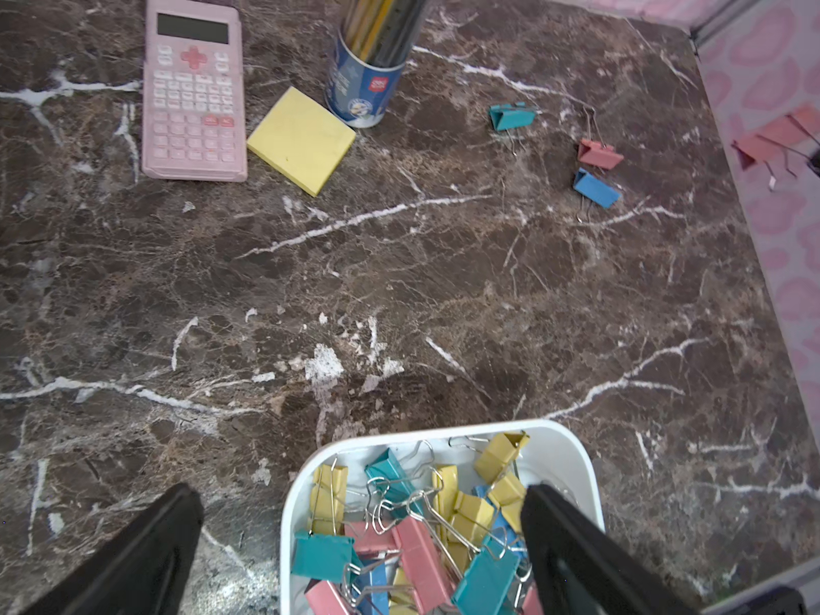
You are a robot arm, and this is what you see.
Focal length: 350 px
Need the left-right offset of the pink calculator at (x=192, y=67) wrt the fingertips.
left 14.7 cm
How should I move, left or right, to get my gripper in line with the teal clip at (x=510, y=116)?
right
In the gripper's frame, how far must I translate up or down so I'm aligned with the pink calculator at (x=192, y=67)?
up 12.7 cm
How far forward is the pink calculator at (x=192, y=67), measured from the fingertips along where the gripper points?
29.8 cm
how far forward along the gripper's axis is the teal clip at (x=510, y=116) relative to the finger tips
37.9 cm
